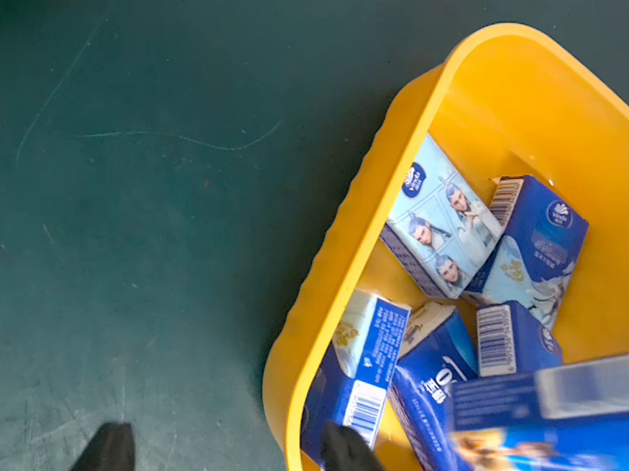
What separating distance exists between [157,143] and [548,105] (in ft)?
0.720

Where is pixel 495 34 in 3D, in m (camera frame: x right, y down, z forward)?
(0.087, -0.093, 0.248)

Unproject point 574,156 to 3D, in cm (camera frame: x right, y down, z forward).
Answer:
(15.1, -4.6, 31.6)

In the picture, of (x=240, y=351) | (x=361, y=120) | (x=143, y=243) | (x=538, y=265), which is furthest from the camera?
(x=538, y=265)

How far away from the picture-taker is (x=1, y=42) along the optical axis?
20.2 cm

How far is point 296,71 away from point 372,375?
0.153 metres

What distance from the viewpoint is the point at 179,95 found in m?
0.240

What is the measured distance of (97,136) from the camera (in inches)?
8.77

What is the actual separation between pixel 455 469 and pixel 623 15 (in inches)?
12.27

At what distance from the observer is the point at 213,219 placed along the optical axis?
0.249 metres

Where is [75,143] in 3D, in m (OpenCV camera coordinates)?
(-0.117, -0.042, 0.218)

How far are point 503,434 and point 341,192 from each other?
5.11 inches

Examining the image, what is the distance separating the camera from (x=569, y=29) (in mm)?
351

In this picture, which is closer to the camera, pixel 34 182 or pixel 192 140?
pixel 34 182

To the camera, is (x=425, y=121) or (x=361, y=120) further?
(x=361, y=120)

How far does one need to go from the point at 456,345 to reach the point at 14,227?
231 millimetres

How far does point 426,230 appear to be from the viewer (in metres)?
0.272

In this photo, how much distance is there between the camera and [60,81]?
214 millimetres

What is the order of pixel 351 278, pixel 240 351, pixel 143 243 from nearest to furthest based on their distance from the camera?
pixel 351 278 < pixel 143 243 < pixel 240 351

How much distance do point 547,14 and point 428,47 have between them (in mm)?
98

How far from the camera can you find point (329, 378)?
23.5 centimetres

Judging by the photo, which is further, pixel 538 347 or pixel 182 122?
pixel 538 347

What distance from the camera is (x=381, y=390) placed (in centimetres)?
23.8
